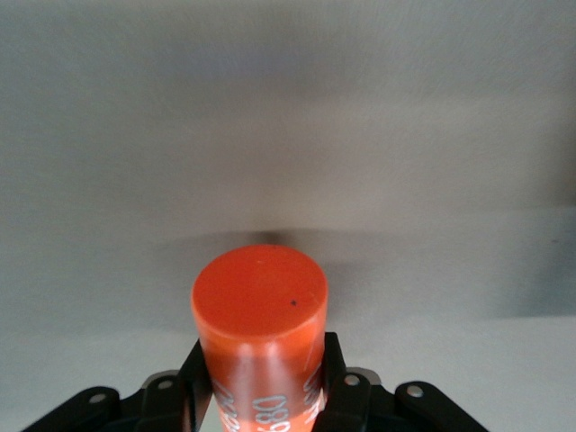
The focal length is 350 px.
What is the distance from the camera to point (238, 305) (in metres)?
0.114

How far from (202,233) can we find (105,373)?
4.86 inches

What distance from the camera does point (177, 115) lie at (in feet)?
0.398

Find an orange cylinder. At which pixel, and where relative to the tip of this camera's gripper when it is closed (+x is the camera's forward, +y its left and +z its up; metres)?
[262, 333], offset (-0.060, -0.002, 0.028)

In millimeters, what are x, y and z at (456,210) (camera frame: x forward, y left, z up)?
(147, -70, 4)

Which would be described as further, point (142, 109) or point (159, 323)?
point (159, 323)

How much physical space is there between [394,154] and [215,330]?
89 mm

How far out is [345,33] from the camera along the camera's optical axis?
0.109 m

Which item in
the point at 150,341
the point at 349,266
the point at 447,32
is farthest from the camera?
the point at 150,341

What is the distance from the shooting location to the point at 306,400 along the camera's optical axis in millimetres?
126

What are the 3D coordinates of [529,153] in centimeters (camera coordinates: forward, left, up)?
(13.3, -9.2, 2.6)

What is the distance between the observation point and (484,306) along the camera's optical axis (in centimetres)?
18.1

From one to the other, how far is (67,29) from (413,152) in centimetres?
12.2

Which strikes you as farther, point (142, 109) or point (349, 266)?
point (349, 266)

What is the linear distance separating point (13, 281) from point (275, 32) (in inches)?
6.36

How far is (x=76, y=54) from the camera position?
0.110 m

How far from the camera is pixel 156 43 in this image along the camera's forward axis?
4.28 inches

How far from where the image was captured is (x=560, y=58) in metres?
0.114
